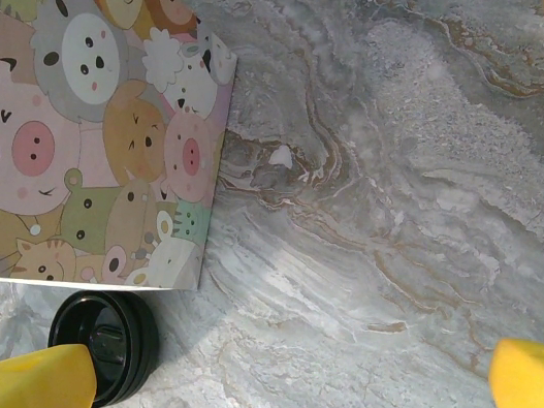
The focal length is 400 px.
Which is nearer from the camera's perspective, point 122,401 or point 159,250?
point 159,250

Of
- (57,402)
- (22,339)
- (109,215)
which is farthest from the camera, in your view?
(22,339)

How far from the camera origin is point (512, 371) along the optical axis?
83 mm

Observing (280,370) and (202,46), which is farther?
(202,46)

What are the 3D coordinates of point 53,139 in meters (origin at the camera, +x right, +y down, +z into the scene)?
(-0.111, -0.032, 0.208)

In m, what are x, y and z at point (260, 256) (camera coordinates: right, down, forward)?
(-0.008, 0.040, 0.309)

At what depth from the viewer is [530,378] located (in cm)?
7.8

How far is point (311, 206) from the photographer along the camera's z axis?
0.980 feet

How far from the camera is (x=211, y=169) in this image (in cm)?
32.9

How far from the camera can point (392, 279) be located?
0.26 meters

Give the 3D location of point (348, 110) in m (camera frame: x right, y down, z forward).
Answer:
(0.058, -0.071, 0.302)

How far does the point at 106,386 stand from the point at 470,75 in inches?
13.83

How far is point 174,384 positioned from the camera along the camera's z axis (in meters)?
0.32

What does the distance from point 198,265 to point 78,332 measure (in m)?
0.12

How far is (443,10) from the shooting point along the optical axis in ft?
0.93

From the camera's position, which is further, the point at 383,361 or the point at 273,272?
the point at 273,272

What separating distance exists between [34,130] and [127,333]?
0.550ft

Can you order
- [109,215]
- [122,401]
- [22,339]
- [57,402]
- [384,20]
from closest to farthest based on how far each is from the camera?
[57,402]
[109,215]
[384,20]
[122,401]
[22,339]

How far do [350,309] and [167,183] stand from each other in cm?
15.3

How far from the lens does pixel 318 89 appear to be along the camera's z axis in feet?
1.04

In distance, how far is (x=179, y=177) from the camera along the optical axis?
29.6 centimetres

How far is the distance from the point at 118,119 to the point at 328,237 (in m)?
0.16

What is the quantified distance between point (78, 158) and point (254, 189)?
0.14 metres
